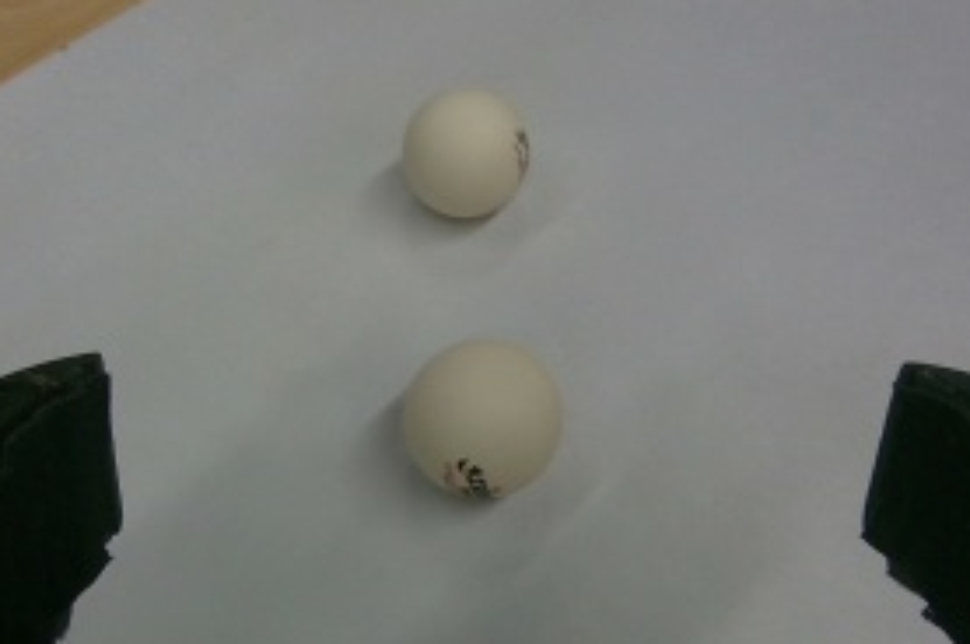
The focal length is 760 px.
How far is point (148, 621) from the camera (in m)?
0.192
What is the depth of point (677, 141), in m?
0.268
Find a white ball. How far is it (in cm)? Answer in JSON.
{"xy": [463, 162], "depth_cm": 22.7}
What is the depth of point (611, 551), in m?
0.195
